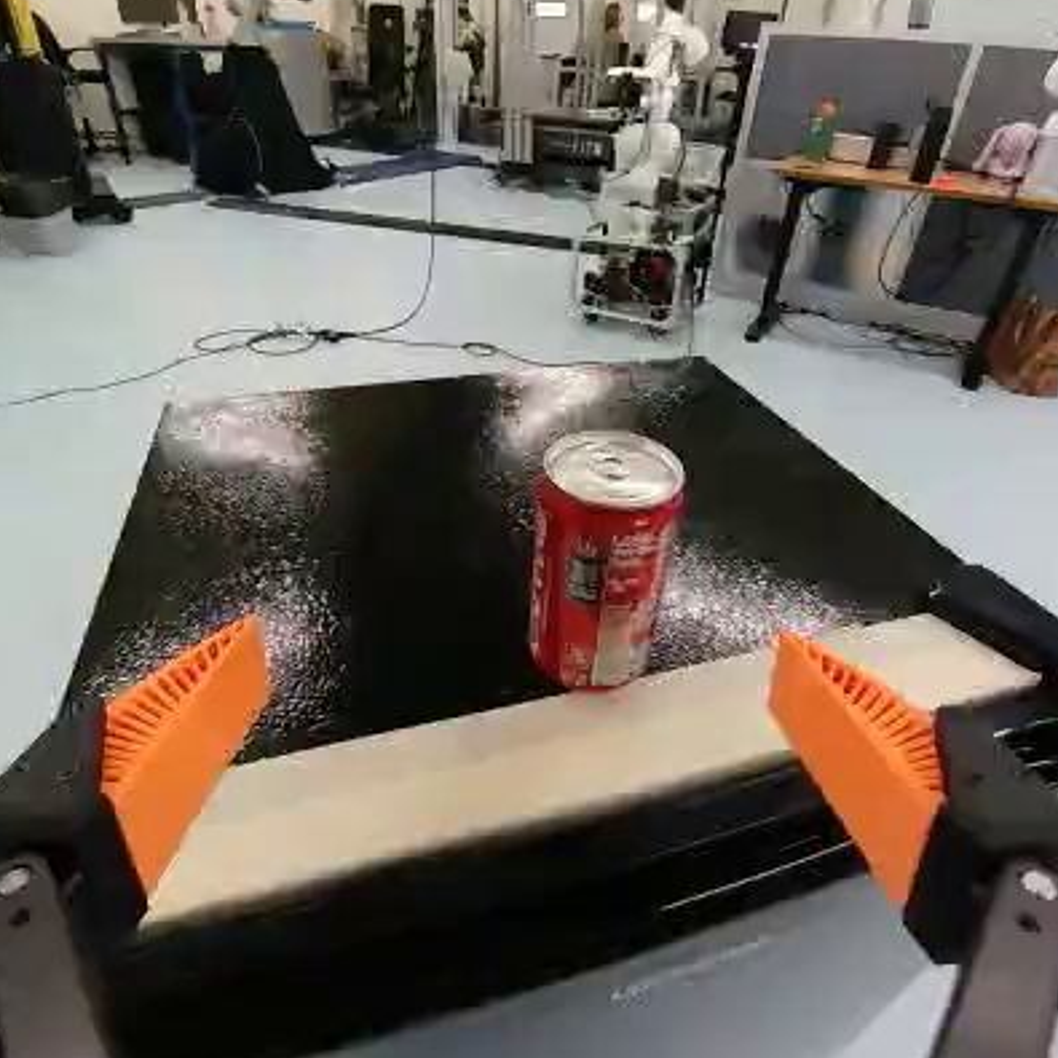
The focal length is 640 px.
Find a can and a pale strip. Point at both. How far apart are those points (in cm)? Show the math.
Can: at (606, 561), depth ≈ 24.1 cm
Pale strip: at (451, 802), depth ≈ 24.7 cm
Difference across the image ≈ 11.0 cm
Depth difference = 24.7 − 24.1 = 0.6 cm
Total distance = √(difference across the image² + depth difference²) = √(11.0² + 0.6²) = 11.0 cm
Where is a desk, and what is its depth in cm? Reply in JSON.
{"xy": [917, 180], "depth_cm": 246.9}
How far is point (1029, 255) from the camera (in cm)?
255.3
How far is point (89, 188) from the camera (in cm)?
389.1
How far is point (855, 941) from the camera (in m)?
0.309
